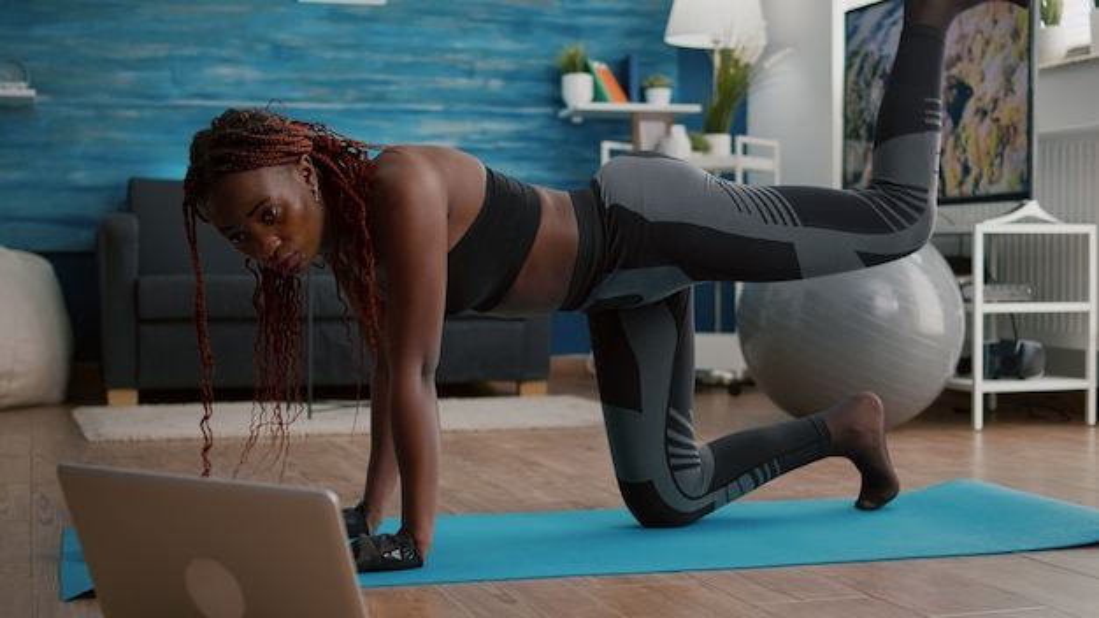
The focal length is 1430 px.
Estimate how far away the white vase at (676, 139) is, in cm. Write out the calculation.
Edges: (676, 123), (676, 158)
Actual size ≈ 13.4 cm
Apparent size = 158 - 123 = 35 px
Distance from the camera = focal length * actual size / apparent size = 1430 * 13.4 / 35 = 547.5 cm
